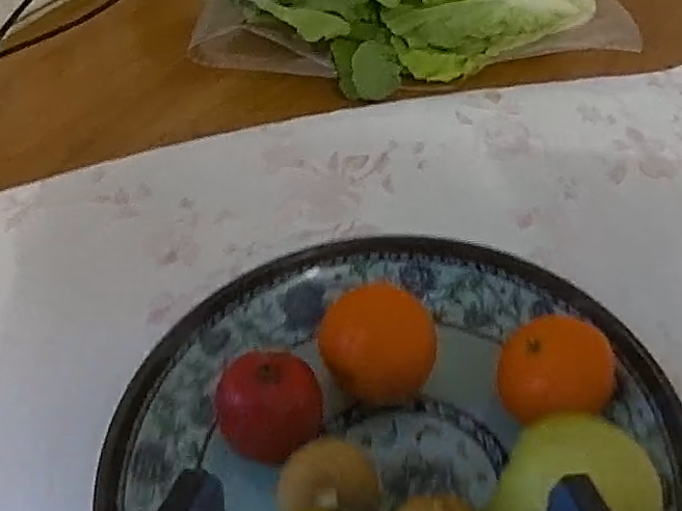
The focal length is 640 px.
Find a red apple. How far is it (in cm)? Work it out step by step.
Location: (265, 399)
Edge pixels: (268, 351), (268, 462)
Span in the image = 462 - 351 = 111 px
Real span: about 3.1 cm
Distance from the camera = focal length * real span / span in the image = 640 * 3.1 / 111 = 17.9 cm
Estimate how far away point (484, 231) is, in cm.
24.9
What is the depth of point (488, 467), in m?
0.186
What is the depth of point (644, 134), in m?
0.292
